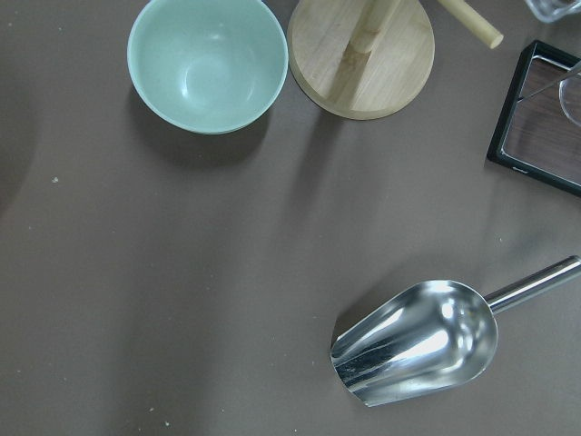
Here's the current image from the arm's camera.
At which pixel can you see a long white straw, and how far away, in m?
I can't spot any long white straw.
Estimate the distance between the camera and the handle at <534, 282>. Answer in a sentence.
It's 0.371 meters away.
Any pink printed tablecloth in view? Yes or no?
no
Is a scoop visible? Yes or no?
yes
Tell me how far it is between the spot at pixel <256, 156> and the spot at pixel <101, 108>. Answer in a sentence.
It's about 0.154 meters.
